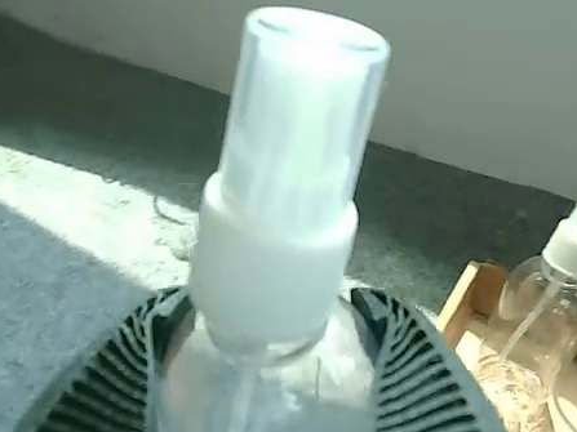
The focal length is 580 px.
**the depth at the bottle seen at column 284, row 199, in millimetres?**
Roughly 89 millimetres

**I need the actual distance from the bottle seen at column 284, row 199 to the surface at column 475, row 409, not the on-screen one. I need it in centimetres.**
Roughly 4.2 centimetres

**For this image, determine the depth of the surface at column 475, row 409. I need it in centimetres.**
Roughly 8.8 centimetres

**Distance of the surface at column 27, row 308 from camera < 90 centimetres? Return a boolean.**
True

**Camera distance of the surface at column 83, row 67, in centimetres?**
Roughly 58.4 centimetres

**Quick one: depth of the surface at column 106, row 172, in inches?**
Roughly 18.3 inches

